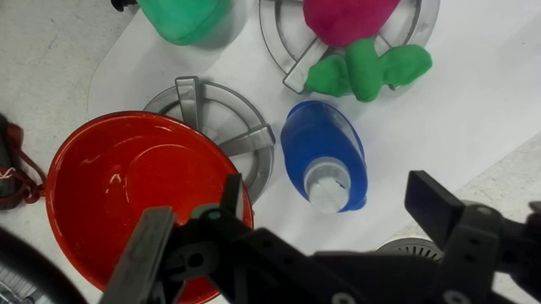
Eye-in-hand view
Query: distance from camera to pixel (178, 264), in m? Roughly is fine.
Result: Approximately 0.11 m.
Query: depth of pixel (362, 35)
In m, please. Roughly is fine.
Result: Looks like 0.20 m.
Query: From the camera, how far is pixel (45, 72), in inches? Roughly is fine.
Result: It's 30 in away.
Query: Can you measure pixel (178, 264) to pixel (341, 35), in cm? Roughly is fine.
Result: Looks like 17 cm.
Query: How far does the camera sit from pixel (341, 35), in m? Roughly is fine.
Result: About 0.20 m from the camera.
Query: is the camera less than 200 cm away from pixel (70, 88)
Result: yes
